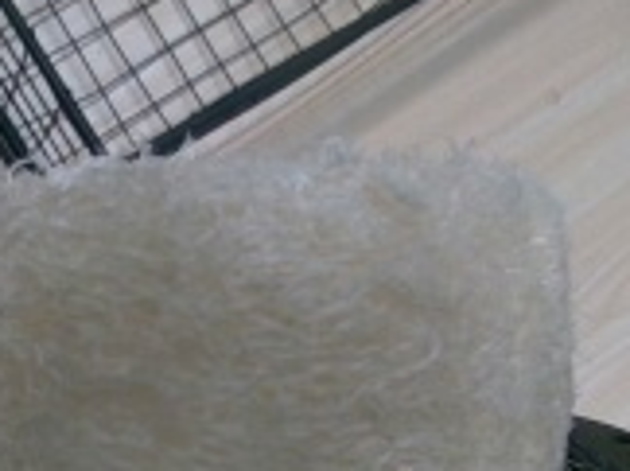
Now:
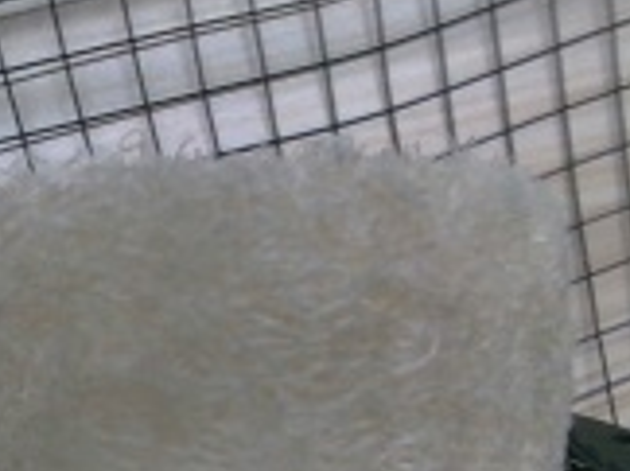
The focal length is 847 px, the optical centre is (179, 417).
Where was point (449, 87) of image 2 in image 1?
out of view
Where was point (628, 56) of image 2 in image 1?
out of view
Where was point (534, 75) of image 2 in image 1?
out of view
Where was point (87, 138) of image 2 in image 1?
out of view
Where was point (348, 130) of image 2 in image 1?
out of view
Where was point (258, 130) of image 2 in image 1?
out of view
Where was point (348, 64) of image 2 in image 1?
out of view
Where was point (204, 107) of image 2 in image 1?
out of view
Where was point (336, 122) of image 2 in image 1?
out of view
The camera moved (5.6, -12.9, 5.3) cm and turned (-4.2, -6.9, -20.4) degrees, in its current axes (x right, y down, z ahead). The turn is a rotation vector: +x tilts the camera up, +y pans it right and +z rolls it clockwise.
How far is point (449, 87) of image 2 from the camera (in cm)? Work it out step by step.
Match in image 1: out of view, so can't triangulate
Estimated depth ≈ 18.0 cm
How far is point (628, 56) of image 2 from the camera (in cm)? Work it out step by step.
Match in image 1: out of view, so can't triangulate
Estimated depth ≈ 18.4 cm
